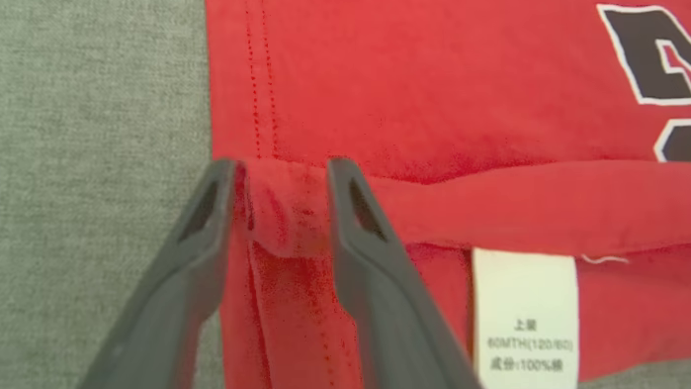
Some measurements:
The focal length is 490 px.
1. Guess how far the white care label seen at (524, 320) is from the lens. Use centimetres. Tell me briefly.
11.7 cm or so.
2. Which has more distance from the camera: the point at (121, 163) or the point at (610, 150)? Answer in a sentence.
The point at (610, 150) is farther.
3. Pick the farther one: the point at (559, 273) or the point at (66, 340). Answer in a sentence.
The farther one is the point at (559, 273).
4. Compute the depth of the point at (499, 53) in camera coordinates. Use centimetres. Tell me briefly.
About 15.5 cm.
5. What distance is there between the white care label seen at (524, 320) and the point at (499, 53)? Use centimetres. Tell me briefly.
roughly 8.1 cm
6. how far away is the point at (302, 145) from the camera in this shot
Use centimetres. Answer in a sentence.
I'd estimate 12.4 cm.
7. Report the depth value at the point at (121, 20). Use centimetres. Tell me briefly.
Estimated at 12.1 cm.
